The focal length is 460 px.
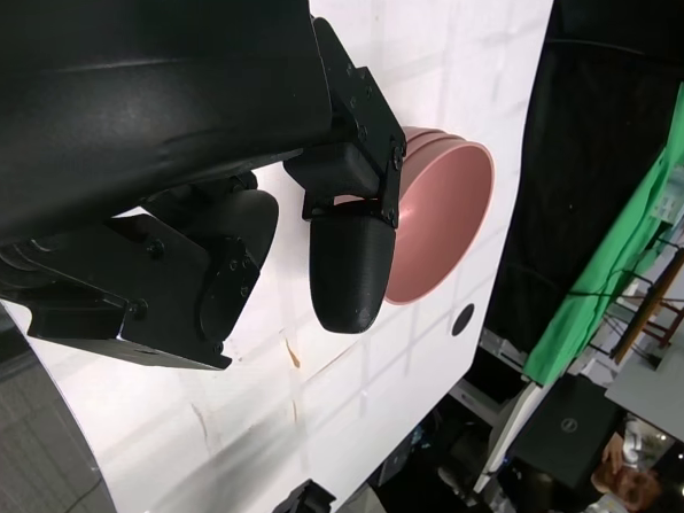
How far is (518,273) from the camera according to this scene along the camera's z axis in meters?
1.056

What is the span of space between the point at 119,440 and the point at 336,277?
24.1cm

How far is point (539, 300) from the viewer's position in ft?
3.443

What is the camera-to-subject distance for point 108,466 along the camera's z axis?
11.86 inches

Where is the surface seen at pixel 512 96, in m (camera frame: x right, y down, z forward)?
(0.183, -0.171, 0.485)

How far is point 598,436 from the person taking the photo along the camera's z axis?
1.393 meters

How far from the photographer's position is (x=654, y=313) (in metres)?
1.222

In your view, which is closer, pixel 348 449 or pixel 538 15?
pixel 538 15

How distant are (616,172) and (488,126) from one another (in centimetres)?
47.2

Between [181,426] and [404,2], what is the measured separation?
0.341 metres

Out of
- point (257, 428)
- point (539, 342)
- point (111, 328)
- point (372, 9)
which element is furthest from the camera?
point (539, 342)

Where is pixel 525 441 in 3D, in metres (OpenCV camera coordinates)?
(0.579, 0.586, 1.439)

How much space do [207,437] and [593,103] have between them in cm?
79.4

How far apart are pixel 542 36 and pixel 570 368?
4.539 feet

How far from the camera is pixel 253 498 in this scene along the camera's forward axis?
478 mm

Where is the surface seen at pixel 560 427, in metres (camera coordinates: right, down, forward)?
(0.691, 0.541, 1.434)

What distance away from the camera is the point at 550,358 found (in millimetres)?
1099

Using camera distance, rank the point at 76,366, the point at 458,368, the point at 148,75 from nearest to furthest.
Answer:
the point at 148,75, the point at 76,366, the point at 458,368

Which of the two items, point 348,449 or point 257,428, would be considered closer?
point 257,428

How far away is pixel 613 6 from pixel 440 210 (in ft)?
1.890

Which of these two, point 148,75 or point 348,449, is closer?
point 148,75

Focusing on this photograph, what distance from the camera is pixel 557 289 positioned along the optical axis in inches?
39.58

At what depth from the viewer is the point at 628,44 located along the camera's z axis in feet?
2.291
